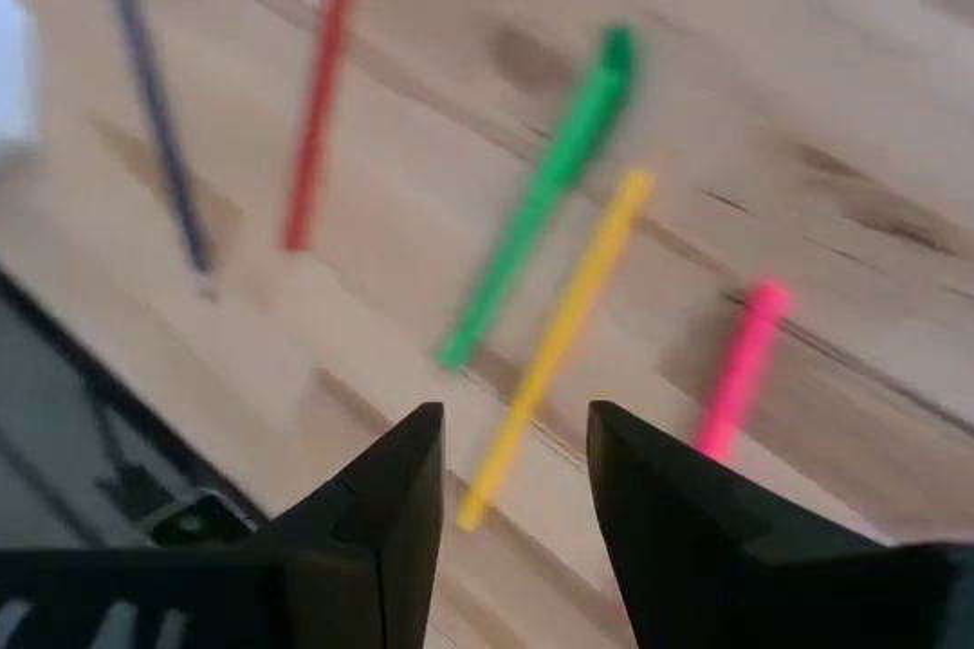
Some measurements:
Operator: What direction should the gripper shift laterally to get farther from the pink pen @ (742, 372)?
Robot: left
Operator: Which way across the photo must the yellow pen @ (556, 343) be dragged so that it reaches the pink pen @ (742, 372)? Answer right or left.
Robot: right
